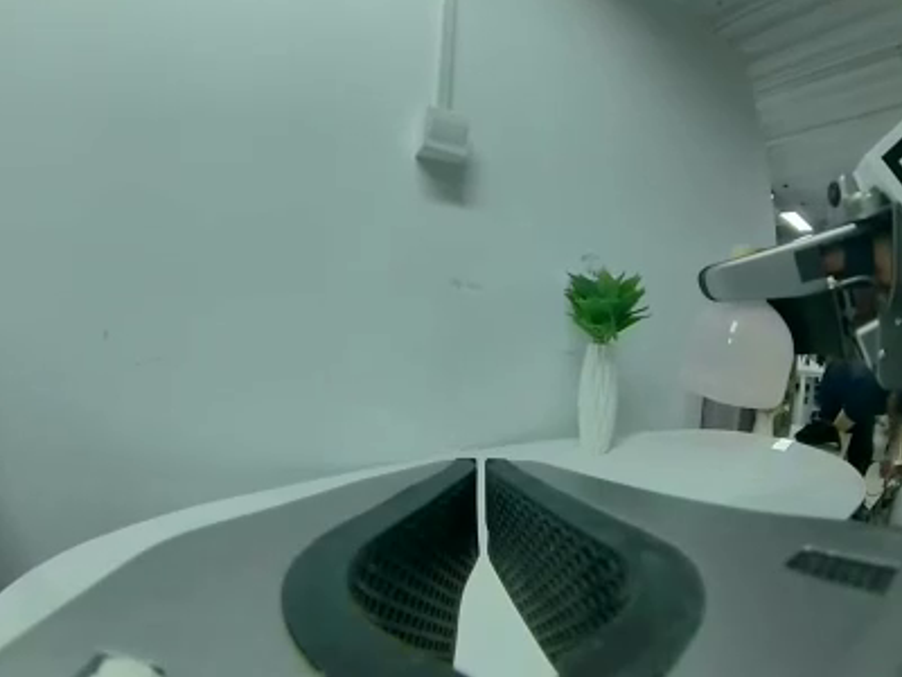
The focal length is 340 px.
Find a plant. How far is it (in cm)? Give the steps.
Location: (600, 299)
Endpoints: (600, 272), (615, 340)
Size in pixels = sqrt((615 - 600)**2 + (340 - 272)**2) = 70 px
True size ~ 12.8 cm
Depth = focal length * true size / size in pixels = 340 * 12.8 / 70 = 62.2 cm
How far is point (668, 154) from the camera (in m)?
0.951
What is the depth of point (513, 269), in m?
0.674
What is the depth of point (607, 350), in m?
0.604
